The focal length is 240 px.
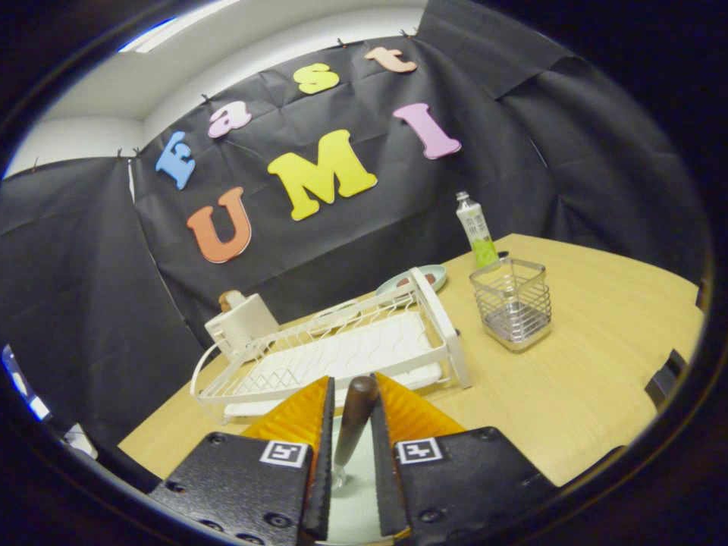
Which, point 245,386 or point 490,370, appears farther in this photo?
point 245,386

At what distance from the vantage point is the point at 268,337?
19.89 inches

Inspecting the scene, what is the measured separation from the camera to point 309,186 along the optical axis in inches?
33.44

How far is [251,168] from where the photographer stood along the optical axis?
0.833 m

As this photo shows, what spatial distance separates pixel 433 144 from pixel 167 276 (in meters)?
1.356

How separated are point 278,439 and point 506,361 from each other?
0.895 ft

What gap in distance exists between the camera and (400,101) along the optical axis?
75.6 cm

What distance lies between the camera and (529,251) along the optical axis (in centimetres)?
53.9

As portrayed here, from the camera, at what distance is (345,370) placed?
1.183 feet

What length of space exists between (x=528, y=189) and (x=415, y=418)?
103.9cm

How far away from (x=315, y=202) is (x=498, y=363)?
823 millimetres

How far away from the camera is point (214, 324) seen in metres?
0.545

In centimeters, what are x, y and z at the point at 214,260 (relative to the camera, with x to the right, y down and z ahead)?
(-63.4, -6.5, 89.9)

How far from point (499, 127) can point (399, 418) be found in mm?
1144

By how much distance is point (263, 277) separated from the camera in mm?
916

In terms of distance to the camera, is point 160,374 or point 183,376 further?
point 183,376

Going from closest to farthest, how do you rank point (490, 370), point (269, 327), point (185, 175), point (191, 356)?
1. point (490, 370)
2. point (269, 327)
3. point (185, 175)
4. point (191, 356)

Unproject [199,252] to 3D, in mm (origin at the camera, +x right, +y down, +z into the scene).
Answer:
(-715, -111, 893)

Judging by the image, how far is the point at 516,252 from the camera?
581 mm

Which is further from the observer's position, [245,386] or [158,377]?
[158,377]

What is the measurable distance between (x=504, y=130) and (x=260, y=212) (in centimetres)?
109.4

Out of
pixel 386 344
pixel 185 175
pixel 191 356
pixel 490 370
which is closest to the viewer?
pixel 490 370

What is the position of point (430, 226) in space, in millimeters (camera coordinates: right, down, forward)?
(241, -194, 851)
